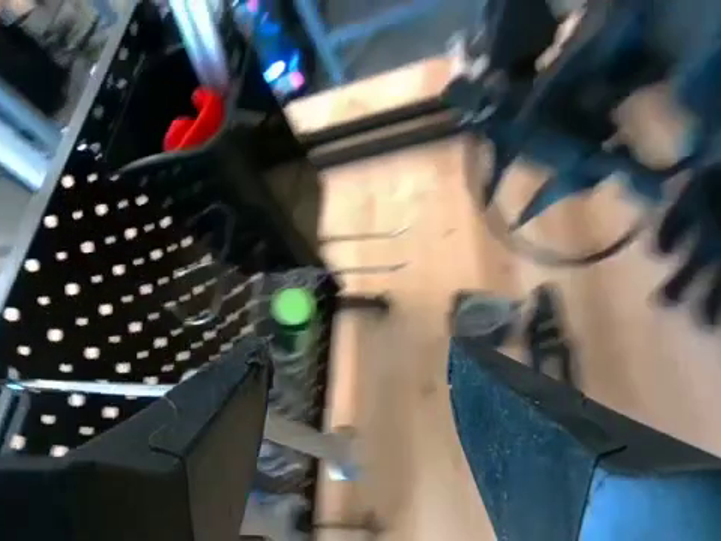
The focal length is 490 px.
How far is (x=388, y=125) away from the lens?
764 mm

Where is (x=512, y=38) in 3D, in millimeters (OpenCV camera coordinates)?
(170, -261, 561)

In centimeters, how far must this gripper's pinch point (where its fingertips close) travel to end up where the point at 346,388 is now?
49.1

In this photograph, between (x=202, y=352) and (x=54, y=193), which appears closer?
(x=54, y=193)

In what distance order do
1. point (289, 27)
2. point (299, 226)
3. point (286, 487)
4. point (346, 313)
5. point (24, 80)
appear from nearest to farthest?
point (299, 226) < point (286, 487) < point (346, 313) < point (289, 27) < point (24, 80)

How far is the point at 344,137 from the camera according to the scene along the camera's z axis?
78.6 cm

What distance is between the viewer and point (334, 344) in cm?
62.0

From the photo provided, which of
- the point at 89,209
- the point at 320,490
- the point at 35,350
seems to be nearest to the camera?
the point at 35,350

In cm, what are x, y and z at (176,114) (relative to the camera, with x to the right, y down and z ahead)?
(-11.5, -9.7, 29.4)

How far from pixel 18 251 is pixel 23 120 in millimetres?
3084

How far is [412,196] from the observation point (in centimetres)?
69.4

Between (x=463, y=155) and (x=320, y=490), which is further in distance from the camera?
(x=463, y=155)

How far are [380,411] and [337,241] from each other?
0.25m

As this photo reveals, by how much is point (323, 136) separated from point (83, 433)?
2.111ft

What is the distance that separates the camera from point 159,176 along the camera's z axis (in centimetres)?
24.2

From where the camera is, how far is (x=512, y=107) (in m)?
0.38

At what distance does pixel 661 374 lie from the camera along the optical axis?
487 mm

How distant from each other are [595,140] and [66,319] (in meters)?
0.34

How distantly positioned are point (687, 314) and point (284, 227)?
16.97 inches

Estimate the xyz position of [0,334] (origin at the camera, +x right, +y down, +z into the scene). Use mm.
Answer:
(-155, 27, 195)

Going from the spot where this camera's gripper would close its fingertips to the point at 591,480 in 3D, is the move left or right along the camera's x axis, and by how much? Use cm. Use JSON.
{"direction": "right", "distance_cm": 2.7}

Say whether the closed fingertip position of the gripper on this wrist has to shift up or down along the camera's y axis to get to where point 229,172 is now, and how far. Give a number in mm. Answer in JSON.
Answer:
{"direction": "up", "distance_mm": 69}

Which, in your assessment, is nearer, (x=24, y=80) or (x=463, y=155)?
(x=463, y=155)

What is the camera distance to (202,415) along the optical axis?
0.07m

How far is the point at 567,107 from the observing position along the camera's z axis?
0.34 m

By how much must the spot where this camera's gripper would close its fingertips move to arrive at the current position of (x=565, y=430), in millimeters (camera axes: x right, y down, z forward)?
(26, 1, -43)

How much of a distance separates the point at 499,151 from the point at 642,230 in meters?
0.26
